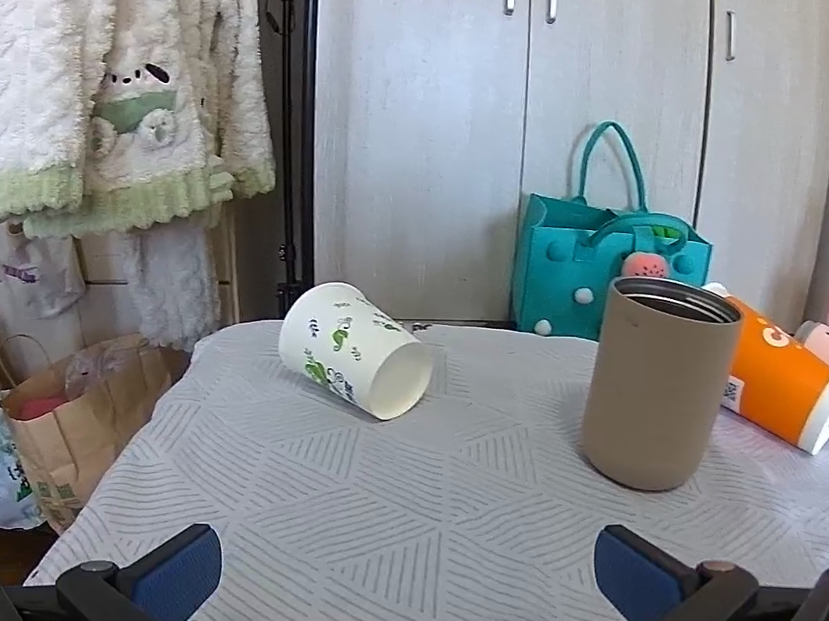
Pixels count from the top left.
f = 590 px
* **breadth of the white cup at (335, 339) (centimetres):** 5.9
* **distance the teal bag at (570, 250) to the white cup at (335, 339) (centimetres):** 55.6
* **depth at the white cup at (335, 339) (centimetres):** 35.2
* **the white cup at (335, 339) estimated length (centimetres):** 10.0
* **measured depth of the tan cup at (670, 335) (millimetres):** 260
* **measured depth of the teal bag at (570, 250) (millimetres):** 800
